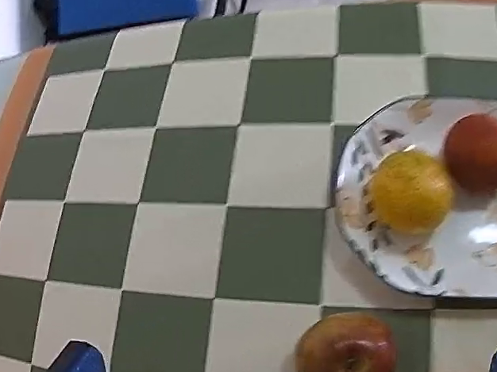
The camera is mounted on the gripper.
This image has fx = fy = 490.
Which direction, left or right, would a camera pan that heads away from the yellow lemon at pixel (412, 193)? Left
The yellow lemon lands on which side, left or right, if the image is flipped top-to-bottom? Right
